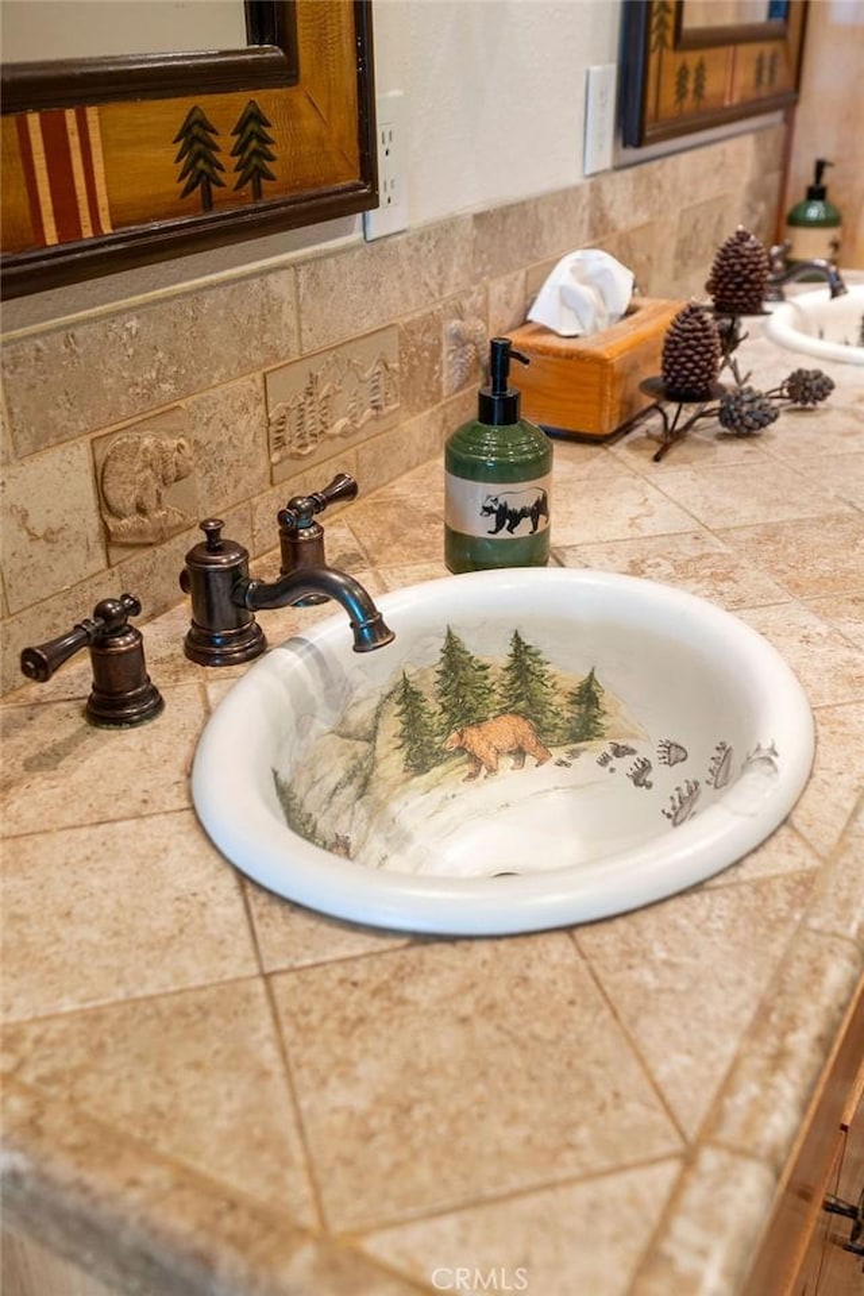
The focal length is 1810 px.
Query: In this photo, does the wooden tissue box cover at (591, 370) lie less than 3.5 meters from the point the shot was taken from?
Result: Yes.
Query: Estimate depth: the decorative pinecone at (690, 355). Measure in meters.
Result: 1.70
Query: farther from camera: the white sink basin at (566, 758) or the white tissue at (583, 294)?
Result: white tissue
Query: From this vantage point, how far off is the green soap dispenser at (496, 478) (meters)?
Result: 1.41
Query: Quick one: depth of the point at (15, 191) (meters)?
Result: 1.20
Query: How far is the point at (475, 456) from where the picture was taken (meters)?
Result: 1.42
